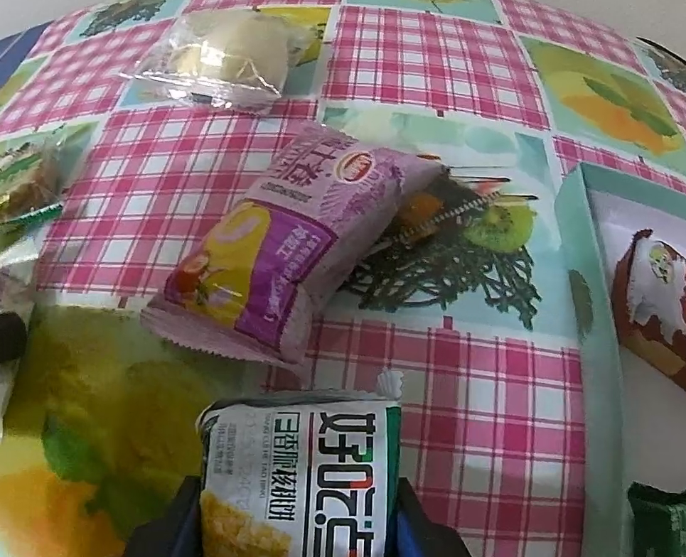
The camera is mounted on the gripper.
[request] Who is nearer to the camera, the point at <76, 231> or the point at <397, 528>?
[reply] the point at <397, 528>
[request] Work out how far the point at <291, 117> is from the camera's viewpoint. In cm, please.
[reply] 21 cm
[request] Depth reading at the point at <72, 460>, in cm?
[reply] 12 cm
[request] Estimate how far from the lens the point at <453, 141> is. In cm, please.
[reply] 21 cm
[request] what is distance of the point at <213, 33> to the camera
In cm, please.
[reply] 19 cm
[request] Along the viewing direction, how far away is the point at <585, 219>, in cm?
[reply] 14 cm
